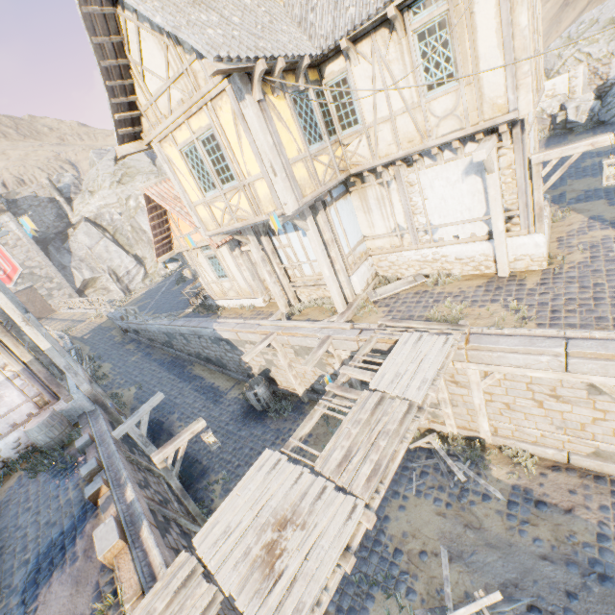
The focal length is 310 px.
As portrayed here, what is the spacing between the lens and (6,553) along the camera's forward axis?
281 inches

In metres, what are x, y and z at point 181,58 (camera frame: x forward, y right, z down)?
(6.77, -2.78, -5.49)

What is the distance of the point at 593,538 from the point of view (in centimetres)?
606

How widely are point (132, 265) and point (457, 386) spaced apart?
44.5 m

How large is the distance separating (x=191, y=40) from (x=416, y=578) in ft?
37.7

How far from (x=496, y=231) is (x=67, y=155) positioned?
305 feet

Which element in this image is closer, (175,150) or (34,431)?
(175,150)

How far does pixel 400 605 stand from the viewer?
6.24 meters

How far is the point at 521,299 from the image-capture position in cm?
776

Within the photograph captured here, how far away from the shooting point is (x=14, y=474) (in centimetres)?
995

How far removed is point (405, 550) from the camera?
23.2 feet

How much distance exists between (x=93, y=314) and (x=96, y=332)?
3208 mm

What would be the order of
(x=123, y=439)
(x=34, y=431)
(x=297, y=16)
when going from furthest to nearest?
1. (x=123, y=439)
2. (x=34, y=431)
3. (x=297, y=16)

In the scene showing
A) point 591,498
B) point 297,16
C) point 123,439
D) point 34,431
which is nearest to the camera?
point 591,498

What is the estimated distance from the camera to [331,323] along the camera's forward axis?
388 inches

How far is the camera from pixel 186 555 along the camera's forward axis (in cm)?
519

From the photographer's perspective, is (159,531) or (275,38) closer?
(159,531)

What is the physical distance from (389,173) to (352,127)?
1.76m

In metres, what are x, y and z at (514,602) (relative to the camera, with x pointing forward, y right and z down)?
(5.74, 3.86, 5.50)

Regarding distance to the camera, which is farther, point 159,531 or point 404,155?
point 404,155

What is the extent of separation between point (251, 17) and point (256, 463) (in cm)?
1024

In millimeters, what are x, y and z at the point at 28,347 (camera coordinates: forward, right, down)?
(11508, -10447, 1492)

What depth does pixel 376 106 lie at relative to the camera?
805 centimetres
